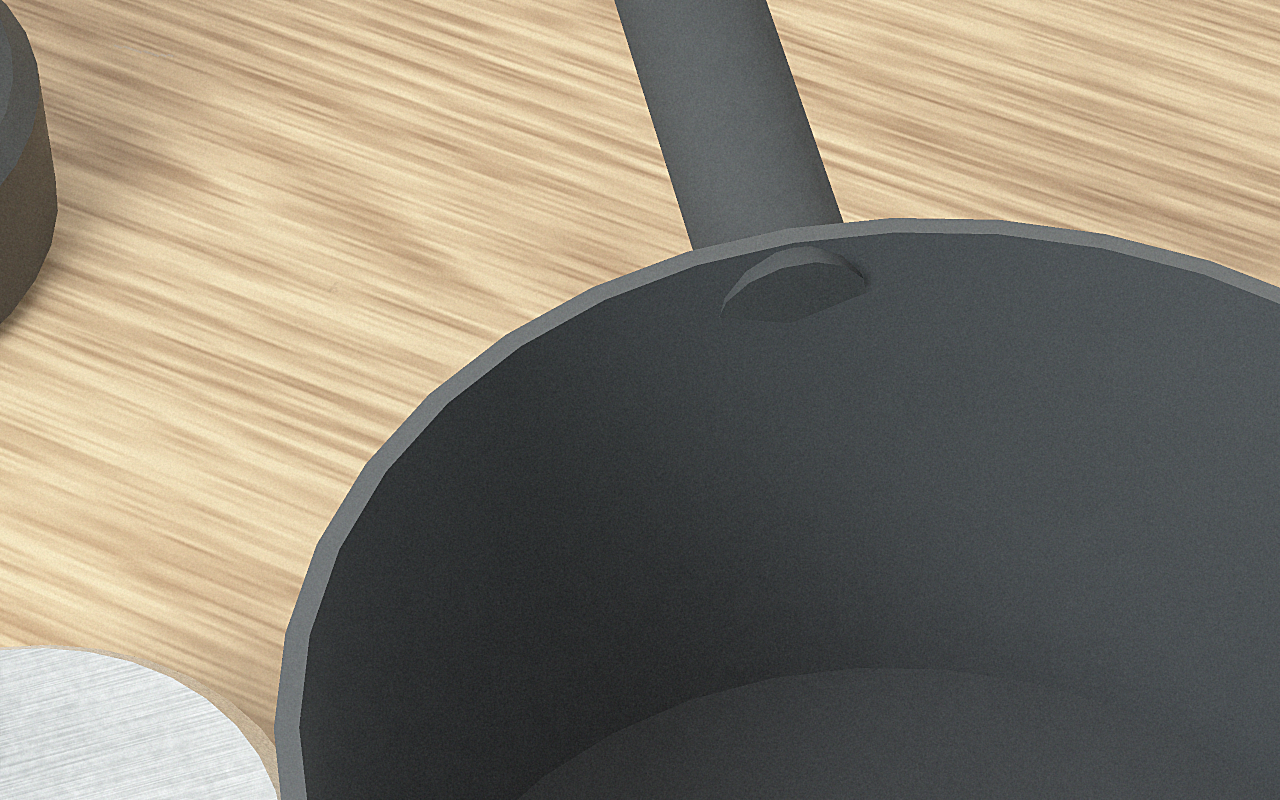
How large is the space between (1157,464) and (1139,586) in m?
0.026

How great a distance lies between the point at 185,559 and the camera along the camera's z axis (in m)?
0.521

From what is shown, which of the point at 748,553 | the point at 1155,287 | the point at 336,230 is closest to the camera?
the point at 1155,287

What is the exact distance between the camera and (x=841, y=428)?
46.3 centimetres

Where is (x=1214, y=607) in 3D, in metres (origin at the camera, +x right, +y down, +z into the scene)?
(0.085, 0.031, 0.471)

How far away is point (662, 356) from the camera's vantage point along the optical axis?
1.449ft

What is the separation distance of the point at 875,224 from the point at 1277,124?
187 millimetres

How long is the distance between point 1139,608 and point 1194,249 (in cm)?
11.6

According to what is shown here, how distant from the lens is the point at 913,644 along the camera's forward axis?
1.632ft

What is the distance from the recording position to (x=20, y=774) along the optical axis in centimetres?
44.6

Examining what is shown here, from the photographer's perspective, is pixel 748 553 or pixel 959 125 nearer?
pixel 748 553

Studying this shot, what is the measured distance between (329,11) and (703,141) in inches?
7.49

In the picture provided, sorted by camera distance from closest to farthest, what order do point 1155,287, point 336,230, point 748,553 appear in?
point 1155,287
point 748,553
point 336,230

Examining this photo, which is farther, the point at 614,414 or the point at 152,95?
the point at 152,95

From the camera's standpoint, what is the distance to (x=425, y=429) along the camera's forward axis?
1.349ft

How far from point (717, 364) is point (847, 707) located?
0.075 metres

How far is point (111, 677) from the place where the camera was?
45.8cm

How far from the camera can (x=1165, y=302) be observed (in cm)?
43.9

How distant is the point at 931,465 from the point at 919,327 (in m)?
0.028

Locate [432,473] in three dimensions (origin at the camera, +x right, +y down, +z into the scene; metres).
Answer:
(-0.027, 0.010, 0.418)

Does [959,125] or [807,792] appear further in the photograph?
[959,125]

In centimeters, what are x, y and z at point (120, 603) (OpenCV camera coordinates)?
(-8.4, 3.3, 51.4)

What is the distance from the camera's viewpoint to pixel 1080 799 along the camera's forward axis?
484 millimetres
